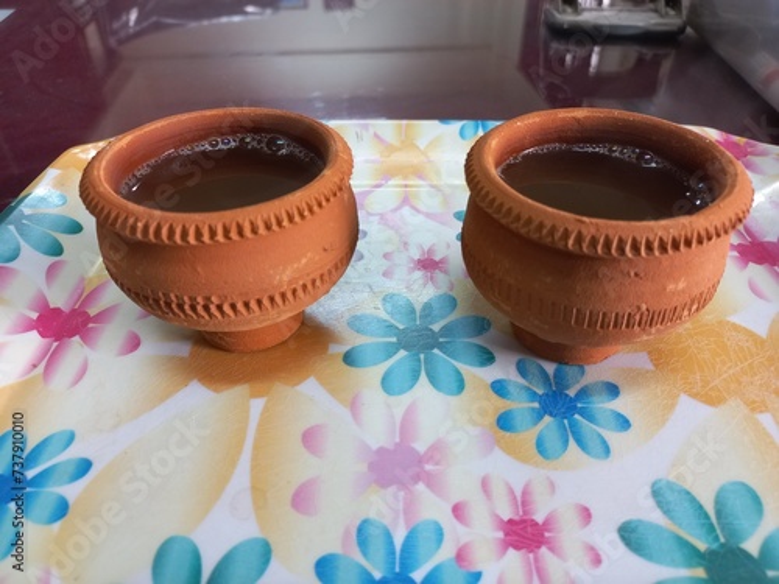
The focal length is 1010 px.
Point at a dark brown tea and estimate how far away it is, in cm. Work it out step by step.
Location: (606, 182)
Opposite edges: (499, 168), (712, 197)
Apparent span = sqrt((712 - 499)^2 + (197 - 168)^2) = 215 px
Real span: about 5.9 cm
Depth = focal length * real span / apparent span = 1010 * 5.9 / 215 = 27.7 cm
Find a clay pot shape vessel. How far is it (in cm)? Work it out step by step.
Location: (597, 254)
Opposite edges: (463, 257), (747, 214)
Apparent span = sqrt((747 - 463)^2 + (257 - 214)^2) = 287 px
Real span: about 7.2 cm
Depth = focal length * real span / apparent span = 1010 * 7.2 / 287 = 25.3 cm
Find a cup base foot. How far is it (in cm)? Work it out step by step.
Location: (561, 349)
Opposite edges: (514, 335), (616, 352)
Apparent span = sqrt((616 - 514)^2 + (352 - 335)^2) = 103 px
Real span: about 2.9 cm
Depth = focal length * real span / apparent span = 1010 * 2.9 / 103 = 28.4 cm
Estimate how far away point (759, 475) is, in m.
0.252
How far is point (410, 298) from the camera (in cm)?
30.7
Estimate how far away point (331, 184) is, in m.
0.261
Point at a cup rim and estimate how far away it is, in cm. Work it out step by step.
Location: (591, 226)
Opposite edges: (466, 164), (750, 201)
Apparent span = sqrt((750 - 466)^2 + (201 - 164)^2) = 286 px
Real span: about 7.1 cm
Depth = focal length * real span / apparent span = 1010 * 7.1 / 286 = 25.1 cm
